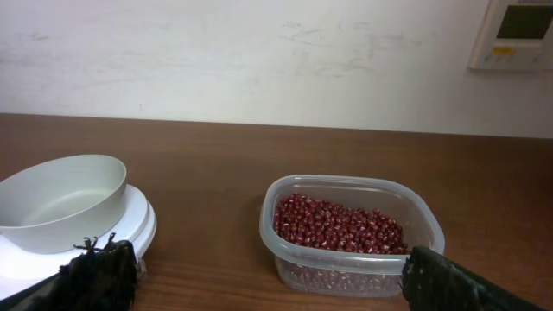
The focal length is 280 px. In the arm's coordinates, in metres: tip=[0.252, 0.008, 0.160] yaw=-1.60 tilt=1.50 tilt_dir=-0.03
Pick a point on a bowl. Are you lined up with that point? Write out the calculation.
Bowl: pixel (62, 206)
Where the gripper would land if it went straight down: below the image
Offset right in the image ~ -0.238 m
Offset up in the image ~ 0.177 m
Image right, in the arm's axes = (cos(yaw), sin(yaw)) = (cos(-1.60), sin(-1.60)) = (-0.029, -1.000)
Image up, in the arm's axes = (-sin(yaw), cos(yaw)) = (1.000, -0.029)
Move = offset right * image right + offset up * image up = -0.238 * (-0.029, -1.000) + 0.177 * (1.000, -0.029) = (0.184, 0.233) m
New position = tip + move = (0.252, 0.008) + (0.184, 0.233) = (0.436, 0.241) m
Length of the move = sqrt(0.184**2 + 0.233**2) = 0.297 m
Lined up (within 0.02 m)? 0.297 >= 0.02, so no
